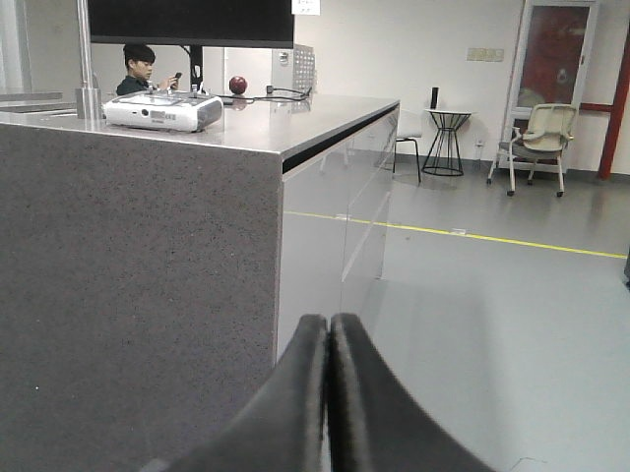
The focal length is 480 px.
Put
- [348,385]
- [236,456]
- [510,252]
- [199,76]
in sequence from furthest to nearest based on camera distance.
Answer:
[510,252]
[199,76]
[348,385]
[236,456]

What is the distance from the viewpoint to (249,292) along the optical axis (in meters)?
0.81

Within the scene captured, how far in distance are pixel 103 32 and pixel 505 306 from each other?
222.5 centimetres

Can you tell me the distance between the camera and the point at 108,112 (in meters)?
0.88

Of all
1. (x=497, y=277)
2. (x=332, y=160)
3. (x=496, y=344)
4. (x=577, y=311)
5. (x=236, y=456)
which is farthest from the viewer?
(x=497, y=277)

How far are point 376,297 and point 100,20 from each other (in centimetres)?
177.4

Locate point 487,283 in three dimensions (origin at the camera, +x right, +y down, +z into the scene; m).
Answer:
(1.062, 0.403, 2.834)

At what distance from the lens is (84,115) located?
0.95 metres

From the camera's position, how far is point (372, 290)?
2631 mm

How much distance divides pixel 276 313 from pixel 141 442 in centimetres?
40.6

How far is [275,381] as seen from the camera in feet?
0.28

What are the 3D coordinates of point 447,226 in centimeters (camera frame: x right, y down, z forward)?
(114.2, 9.8, 389.7)

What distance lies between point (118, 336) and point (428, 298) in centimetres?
197.9

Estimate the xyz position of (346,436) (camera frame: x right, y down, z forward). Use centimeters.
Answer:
(0.6, 3.5, 7.6)

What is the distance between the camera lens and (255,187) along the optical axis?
0.76 metres

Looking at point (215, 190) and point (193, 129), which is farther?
point (193, 129)

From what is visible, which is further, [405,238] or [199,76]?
[405,238]

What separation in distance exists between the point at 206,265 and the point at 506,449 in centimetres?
127.7

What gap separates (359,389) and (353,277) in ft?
5.38

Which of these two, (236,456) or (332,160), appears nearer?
(236,456)

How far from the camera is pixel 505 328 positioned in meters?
2.32

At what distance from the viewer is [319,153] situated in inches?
39.40

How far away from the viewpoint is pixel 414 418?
7.6 cm
